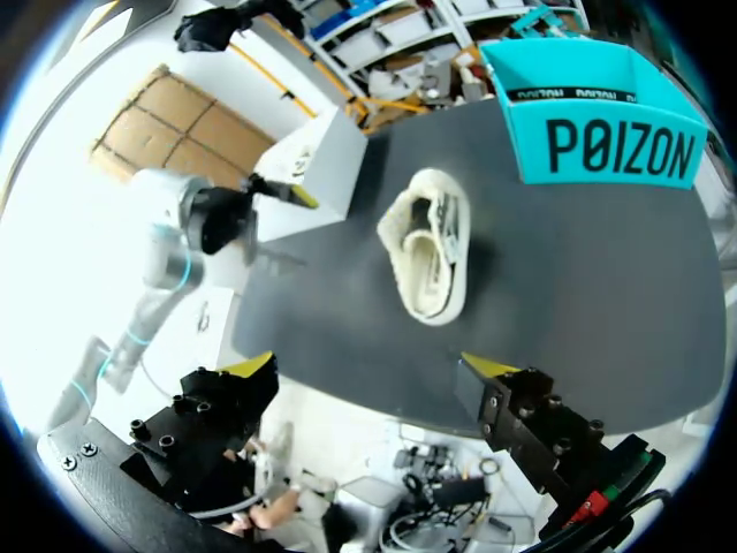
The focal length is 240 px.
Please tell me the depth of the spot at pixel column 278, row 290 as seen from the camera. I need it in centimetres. 59.5 centimetres
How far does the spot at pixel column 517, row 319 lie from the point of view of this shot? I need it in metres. 0.268 metres
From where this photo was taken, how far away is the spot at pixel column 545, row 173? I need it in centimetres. 28.0 centimetres
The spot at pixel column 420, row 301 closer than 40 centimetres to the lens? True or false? true
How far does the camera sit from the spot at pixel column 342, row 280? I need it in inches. 18.7 inches
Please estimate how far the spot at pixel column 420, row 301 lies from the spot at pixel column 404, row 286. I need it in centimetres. 3.0 centimetres
